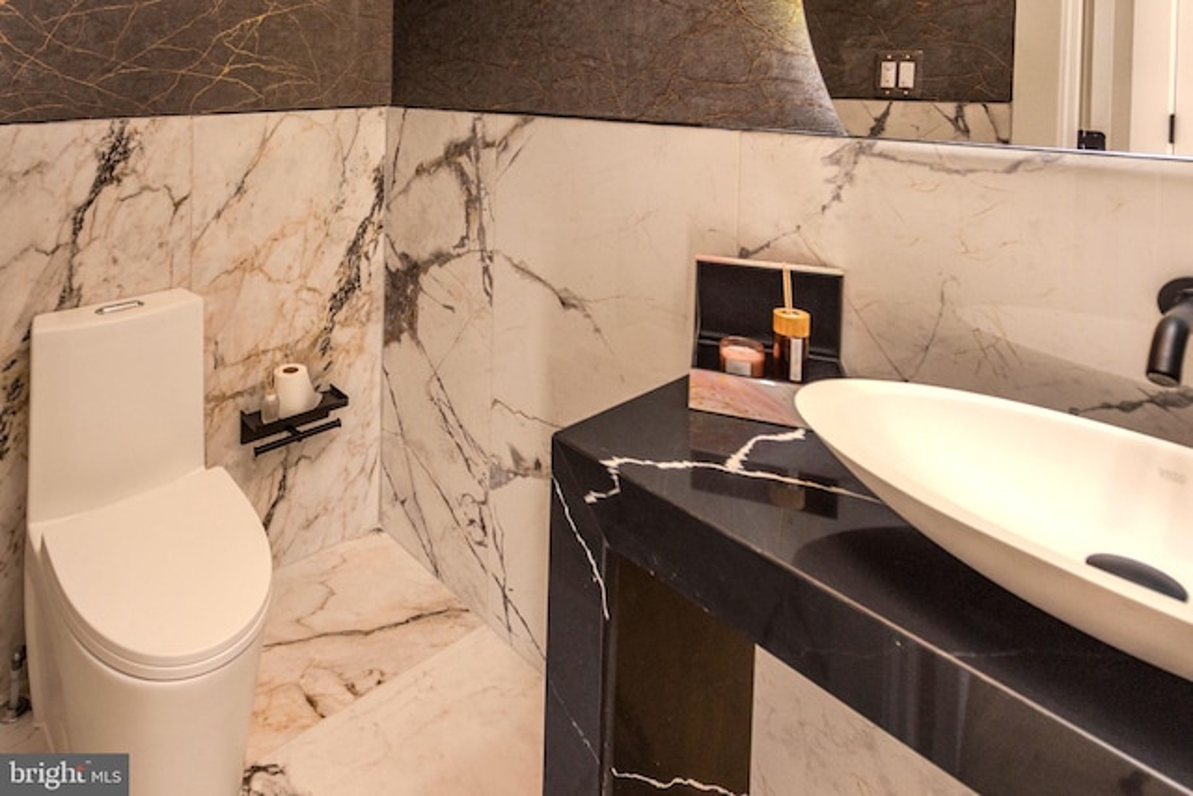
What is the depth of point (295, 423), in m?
2.078
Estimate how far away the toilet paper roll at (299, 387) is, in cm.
208.0
